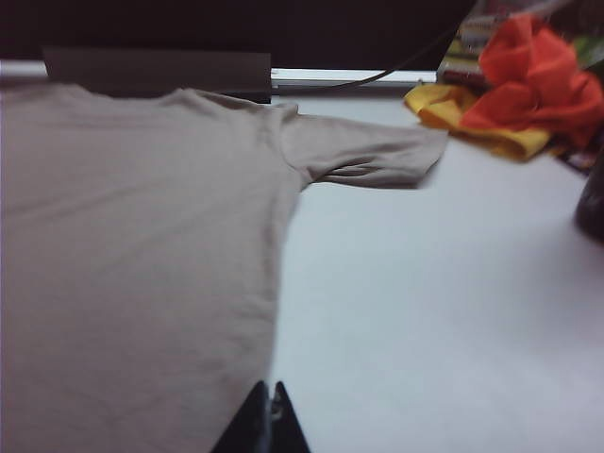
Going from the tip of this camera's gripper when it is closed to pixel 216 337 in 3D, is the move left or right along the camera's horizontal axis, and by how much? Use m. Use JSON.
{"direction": "left", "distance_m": 0.050}

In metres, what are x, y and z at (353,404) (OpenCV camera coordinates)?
(0.026, 0.101, 0.242)

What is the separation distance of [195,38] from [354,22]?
0.856ft

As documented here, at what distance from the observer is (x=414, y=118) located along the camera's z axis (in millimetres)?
645

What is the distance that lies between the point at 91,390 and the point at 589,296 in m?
0.343

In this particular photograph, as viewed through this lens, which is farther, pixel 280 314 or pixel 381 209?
pixel 381 209

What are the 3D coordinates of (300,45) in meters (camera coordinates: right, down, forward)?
(-0.011, -0.301, 0.723)

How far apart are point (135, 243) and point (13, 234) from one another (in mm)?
107

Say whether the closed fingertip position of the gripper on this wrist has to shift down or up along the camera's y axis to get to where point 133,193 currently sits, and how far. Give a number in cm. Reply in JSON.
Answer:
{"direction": "up", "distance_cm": 6.8}

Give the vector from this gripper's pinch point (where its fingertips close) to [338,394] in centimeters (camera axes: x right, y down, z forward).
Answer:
(2.7, 6.0, 15.2)

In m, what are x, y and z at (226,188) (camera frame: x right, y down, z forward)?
(-0.083, -0.038, 0.441)

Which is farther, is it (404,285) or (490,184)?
(490,184)

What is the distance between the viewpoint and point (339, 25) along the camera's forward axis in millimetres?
706

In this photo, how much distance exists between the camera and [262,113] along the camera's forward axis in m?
0.633

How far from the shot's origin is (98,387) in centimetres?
24.6

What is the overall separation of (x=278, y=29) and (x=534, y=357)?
622 mm

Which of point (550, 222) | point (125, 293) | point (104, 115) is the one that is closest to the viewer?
point (125, 293)

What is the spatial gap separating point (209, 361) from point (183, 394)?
0.026 m

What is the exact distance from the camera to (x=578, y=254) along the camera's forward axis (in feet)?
1.201

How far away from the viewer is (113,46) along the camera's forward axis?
2.320 ft

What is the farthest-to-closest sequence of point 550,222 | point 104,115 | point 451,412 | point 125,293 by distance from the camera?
point 104,115, point 550,222, point 125,293, point 451,412

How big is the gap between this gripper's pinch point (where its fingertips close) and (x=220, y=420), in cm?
15.8

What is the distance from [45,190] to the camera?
0.427 m

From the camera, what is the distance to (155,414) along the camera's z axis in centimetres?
23.2

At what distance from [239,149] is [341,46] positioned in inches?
12.61

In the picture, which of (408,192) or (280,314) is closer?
(280,314)

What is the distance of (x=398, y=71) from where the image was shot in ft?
2.484
